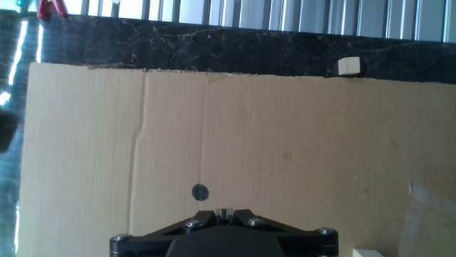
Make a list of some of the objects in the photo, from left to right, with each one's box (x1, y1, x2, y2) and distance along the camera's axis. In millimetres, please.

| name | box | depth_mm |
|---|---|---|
| brown cardboard sheet | [19, 64, 456, 257] | 413 |
| white wooden block | [338, 57, 361, 76] | 409 |

